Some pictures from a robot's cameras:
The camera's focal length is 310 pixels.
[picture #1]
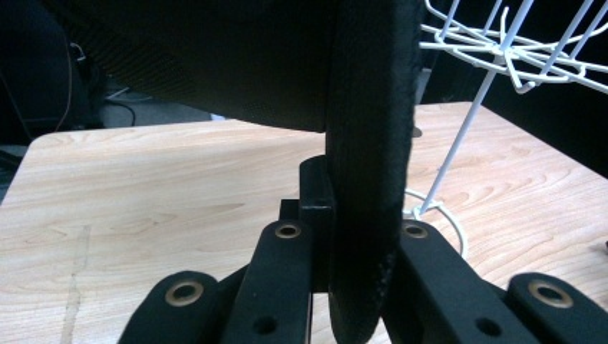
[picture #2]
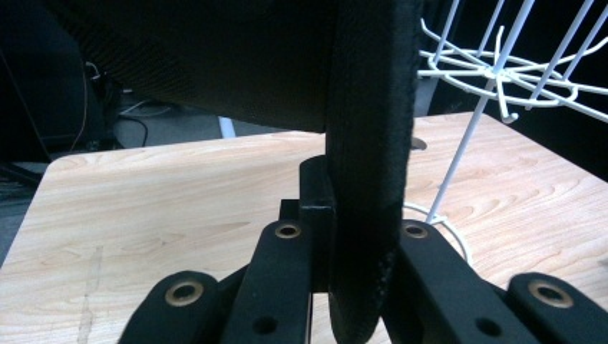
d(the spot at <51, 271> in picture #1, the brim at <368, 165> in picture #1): 32 centimetres
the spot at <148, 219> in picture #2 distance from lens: 35 centimetres
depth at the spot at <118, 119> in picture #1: 150 centimetres
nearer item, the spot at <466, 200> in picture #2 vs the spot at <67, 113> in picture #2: the spot at <466, 200> in picture #2
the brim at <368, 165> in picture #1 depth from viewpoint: 6 centimetres
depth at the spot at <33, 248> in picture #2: 31 centimetres
